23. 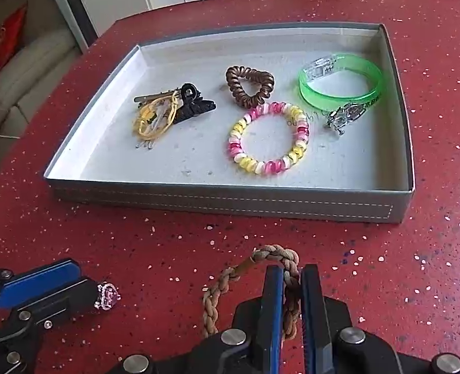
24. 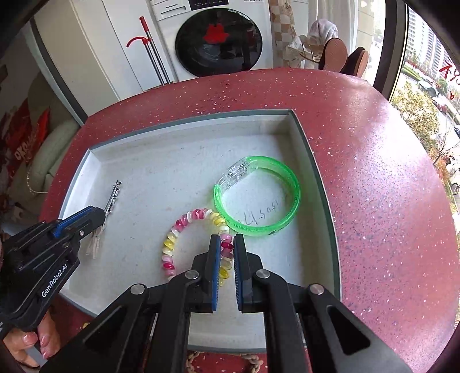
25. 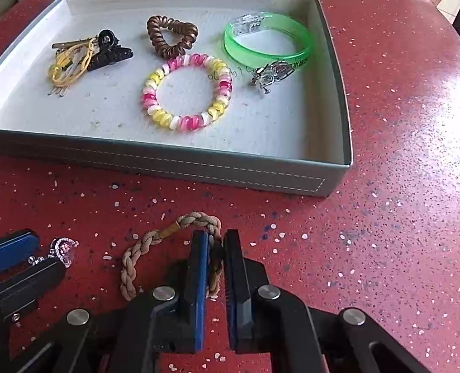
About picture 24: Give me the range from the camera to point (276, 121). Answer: The camera is separated from point (276, 121) by 17.7 cm.
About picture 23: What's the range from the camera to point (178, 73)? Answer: Point (178, 73) is at a depth of 34.4 cm.
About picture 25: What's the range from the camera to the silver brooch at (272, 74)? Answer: The distance between the camera and the silver brooch at (272, 74) comes out to 18.4 cm.
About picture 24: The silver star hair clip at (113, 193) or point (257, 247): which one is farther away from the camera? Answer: For the silver star hair clip at (113, 193) versus point (257, 247), the deeper object is the silver star hair clip at (113, 193).
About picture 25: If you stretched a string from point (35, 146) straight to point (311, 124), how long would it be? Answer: As the crow flies, point (35, 146) to point (311, 124) is 18.2 cm.
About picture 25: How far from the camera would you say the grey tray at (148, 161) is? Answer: The photo places the grey tray at (148, 161) at a depth of 14.4 cm.
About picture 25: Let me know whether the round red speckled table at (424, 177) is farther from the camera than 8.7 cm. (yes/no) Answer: Yes.
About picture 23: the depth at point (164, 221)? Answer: In camera coordinates, point (164, 221) has a depth of 23.2 cm.
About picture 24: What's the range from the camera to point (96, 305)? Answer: The distance from the camera to point (96, 305) is 12.6 cm.
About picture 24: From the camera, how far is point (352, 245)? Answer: The range from the camera to point (352, 245) is 12.3 cm.
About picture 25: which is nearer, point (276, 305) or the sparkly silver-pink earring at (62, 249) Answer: Between point (276, 305) and the sparkly silver-pink earring at (62, 249), the one that comes first in depth is point (276, 305).
